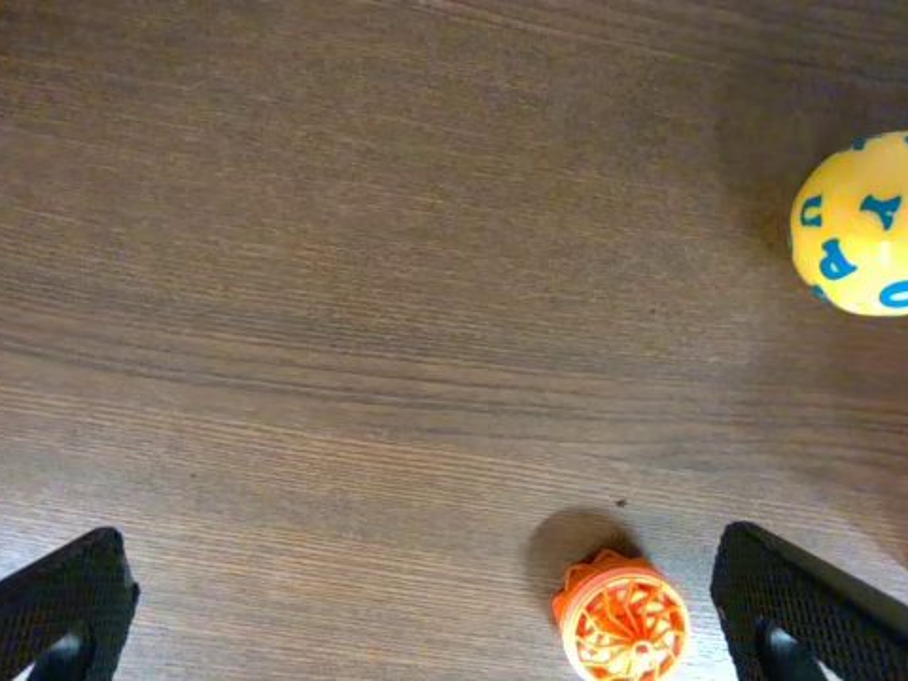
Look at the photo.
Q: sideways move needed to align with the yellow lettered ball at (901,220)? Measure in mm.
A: It comes to 156 mm to the right.
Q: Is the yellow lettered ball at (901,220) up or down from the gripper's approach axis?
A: It's up in the gripper's frame.
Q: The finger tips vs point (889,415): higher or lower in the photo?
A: The finger tips are lower in the photo.
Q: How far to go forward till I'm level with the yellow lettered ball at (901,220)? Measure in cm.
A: 12.7 cm from the fingertips.
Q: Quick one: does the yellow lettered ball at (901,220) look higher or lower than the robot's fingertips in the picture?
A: In the picture, the yellow lettered ball at (901,220) appears higher than the robot's fingertips.
